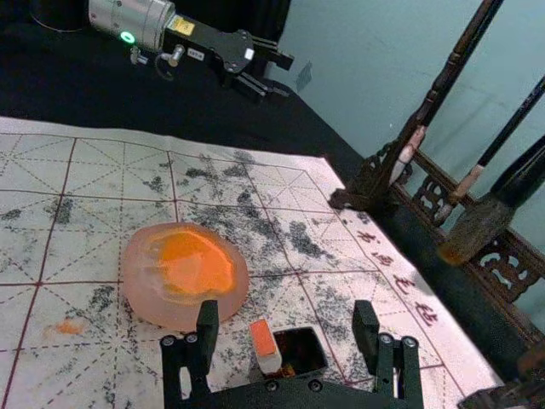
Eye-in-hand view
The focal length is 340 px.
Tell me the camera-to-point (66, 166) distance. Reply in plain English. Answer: Somewhere near 327 mm.
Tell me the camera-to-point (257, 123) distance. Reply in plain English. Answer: Somewhere near 583 mm.
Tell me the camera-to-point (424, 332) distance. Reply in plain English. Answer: Somewhere near 296 mm.
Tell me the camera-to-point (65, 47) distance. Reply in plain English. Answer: Somewhere near 592 mm.
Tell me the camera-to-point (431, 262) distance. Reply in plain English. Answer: Somewhere near 391 mm.
